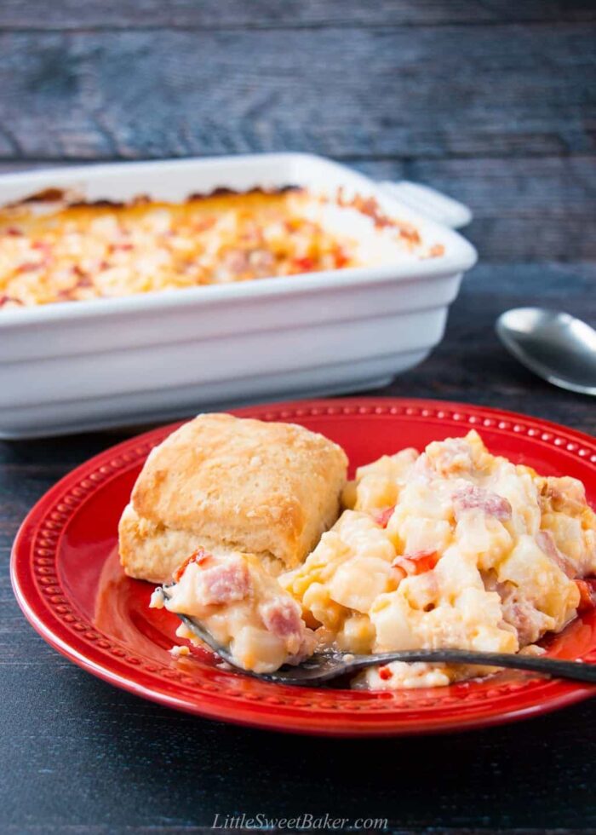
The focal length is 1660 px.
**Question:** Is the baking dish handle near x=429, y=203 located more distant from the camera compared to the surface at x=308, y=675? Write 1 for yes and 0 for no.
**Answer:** 1

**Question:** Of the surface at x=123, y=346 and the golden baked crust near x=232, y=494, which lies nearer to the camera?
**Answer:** the golden baked crust near x=232, y=494

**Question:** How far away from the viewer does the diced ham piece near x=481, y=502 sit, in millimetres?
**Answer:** 504 mm

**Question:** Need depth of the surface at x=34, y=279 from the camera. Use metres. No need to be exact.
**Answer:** 0.75 m

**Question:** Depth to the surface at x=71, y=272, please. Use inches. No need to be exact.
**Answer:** 30 in

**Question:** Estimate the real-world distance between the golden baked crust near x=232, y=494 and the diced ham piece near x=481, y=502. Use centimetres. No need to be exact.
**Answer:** 9 cm

